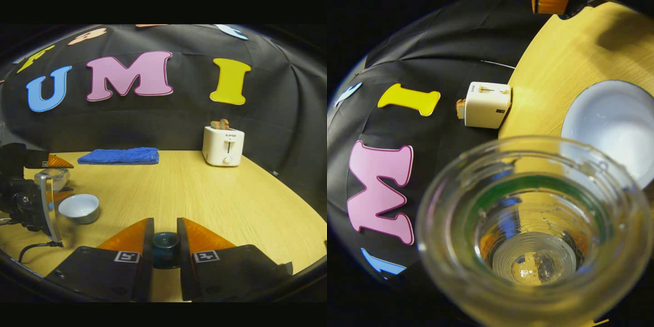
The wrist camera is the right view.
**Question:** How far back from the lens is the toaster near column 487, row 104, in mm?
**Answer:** Approximately 495 mm

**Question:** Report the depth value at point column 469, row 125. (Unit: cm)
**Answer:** Approximately 63.6 cm

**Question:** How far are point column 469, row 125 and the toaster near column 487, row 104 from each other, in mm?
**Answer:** Approximately 170 mm

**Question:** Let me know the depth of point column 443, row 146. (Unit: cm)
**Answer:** Approximately 56.8 cm

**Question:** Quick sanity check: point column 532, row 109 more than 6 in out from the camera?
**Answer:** Yes

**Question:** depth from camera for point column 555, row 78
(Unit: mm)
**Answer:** Approximately 248 mm

